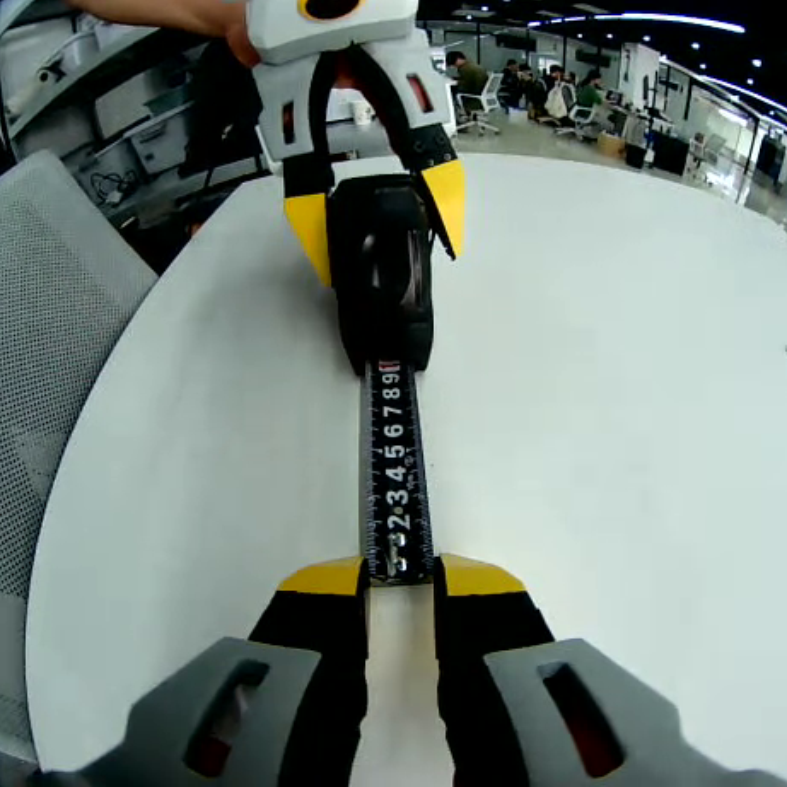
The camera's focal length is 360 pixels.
### Set the gripper width for the tape measure: how wide is it?
(A) 2.2 cm
(B) 9.2 cm
(C) 4.5 cm
A

### At what distance from the camera does the tape measure appear?
(A) 6.5 cm
(B) 3.8 cm
(C) 11.1 cm
C

